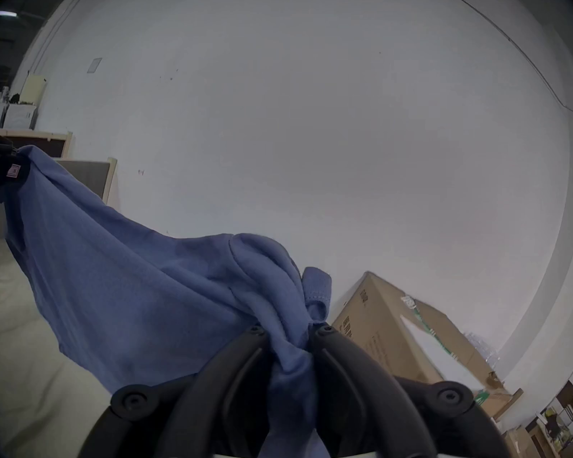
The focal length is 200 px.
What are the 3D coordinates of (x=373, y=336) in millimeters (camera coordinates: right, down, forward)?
(257, 318, 514)

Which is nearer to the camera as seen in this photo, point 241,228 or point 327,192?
point 327,192

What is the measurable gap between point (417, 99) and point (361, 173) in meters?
0.467

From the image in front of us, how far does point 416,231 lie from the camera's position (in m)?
0.772

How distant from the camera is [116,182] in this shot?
96.1cm

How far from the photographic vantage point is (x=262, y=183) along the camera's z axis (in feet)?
2.757

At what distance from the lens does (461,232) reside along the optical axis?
0.732m

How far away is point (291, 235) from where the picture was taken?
85.7 centimetres

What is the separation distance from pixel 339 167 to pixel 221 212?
0.543 metres

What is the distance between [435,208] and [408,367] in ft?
2.298

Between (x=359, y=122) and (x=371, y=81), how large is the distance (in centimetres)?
22.5

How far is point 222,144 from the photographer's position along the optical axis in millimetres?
839

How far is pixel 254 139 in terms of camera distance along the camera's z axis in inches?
32.15

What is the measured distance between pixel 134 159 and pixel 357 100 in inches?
46.80

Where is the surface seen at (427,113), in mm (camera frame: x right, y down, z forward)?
(627, -524, 679)

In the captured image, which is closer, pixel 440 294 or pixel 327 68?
pixel 327 68

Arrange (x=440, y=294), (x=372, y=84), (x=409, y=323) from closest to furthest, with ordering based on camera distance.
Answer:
(x=409, y=323) → (x=372, y=84) → (x=440, y=294)

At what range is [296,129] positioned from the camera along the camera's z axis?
78.5 centimetres

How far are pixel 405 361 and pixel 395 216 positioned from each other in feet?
1.950

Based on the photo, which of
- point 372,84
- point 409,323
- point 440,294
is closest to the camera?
point 409,323

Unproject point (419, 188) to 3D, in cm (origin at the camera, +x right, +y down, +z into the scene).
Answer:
(56.4, -17.6, 74.2)

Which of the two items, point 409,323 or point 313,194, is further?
point 313,194

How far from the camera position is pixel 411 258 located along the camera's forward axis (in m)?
0.792
